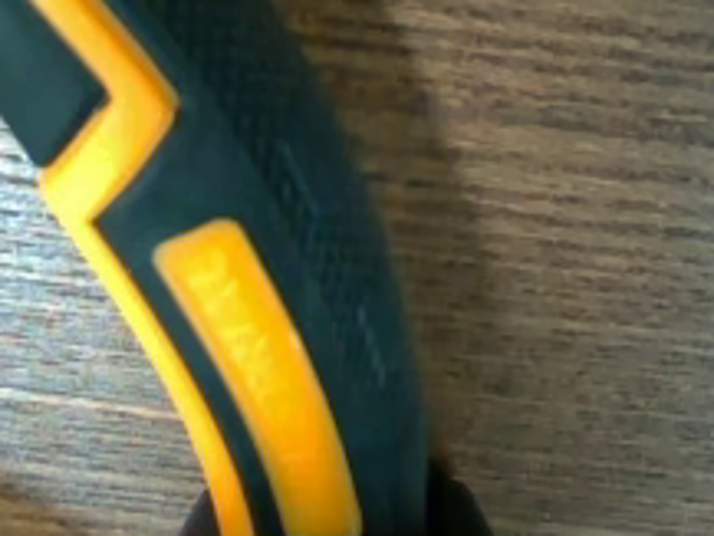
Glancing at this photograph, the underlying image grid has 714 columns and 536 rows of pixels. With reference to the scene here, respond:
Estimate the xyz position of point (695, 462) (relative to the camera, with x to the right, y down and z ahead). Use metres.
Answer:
(0.030, 0.017, 0.097)

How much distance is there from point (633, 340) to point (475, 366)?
0.01 meters

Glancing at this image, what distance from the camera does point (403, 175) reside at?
8.1cm

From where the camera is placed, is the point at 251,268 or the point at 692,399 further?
the point at 692,399

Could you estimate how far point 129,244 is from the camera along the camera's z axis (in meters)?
0.06

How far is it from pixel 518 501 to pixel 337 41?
0.05 meters

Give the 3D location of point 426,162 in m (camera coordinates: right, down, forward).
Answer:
(0.005, -0.008, 0.080)

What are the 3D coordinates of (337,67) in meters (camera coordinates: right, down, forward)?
(-0.001, -0.015, 0.076)

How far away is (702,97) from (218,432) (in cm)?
4.1

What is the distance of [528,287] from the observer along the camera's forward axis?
8.7cm

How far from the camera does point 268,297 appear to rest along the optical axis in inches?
2.49

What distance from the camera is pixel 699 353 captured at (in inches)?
3.54

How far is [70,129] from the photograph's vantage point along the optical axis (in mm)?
60

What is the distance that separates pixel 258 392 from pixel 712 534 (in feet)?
0.18

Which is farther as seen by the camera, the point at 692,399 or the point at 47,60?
the point at 692,399

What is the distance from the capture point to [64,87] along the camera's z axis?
0.06 meters

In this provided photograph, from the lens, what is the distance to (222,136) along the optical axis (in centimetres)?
6.0

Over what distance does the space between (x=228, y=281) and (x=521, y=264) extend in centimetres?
3.1

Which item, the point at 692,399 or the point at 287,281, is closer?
the point at 287,281

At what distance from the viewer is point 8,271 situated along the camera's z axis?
8.8 cm
